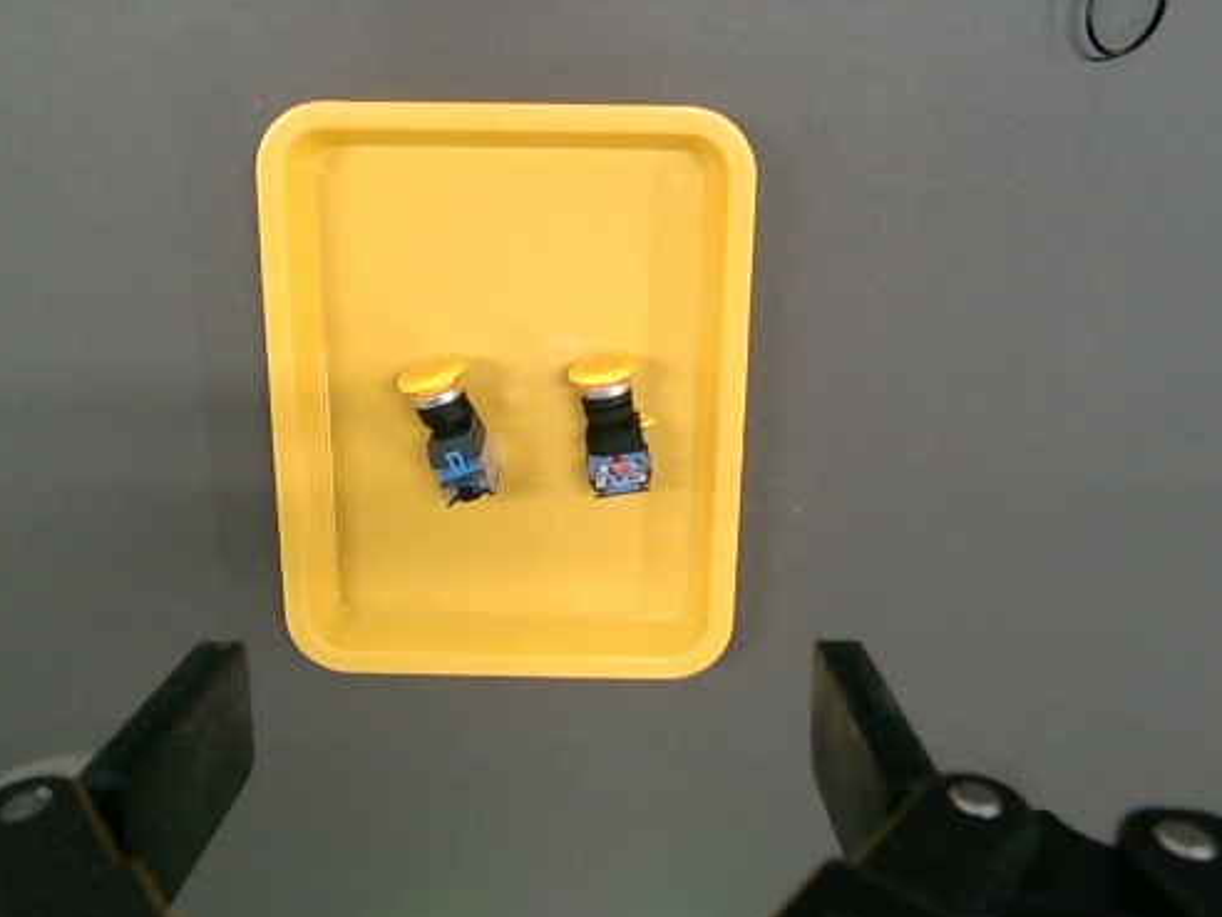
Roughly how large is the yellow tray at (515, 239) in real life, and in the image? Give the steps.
Physical size ≈ 33.6 cm
Edge pixels: (500, 675), (507, 104)
Size in the image = sqrt((507 - 500)^2 + (675 - 104)^2) = 571 px
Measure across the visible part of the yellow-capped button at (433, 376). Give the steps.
Physical size ≈ 3.8 cm
Edge pixels: (397, 383), (463, 372)
Size in the image = sqrt((463 - 397)^2 + (383 - 372)^2) = 67 px
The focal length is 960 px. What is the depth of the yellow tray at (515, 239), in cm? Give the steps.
Depth = focal length * physical size / size in the image = 960 * 33.6 / 571 = 56.5 cm
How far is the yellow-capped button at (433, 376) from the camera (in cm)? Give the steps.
Depth = focal length * physical size / size in the image = 960 * 3.8 / 67 = 54.4 cm
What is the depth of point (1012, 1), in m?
0.513
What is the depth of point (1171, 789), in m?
0.619
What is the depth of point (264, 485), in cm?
58.6
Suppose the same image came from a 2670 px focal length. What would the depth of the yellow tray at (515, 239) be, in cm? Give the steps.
Depth = focal length * physical size / size in the image = 2670 * 33.6 / 571 = 157.1 cm
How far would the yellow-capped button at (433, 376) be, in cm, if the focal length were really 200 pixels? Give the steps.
Depth = focal length * physical size / size in the image = 200 * 3.8 / 67 = 11.3 cm
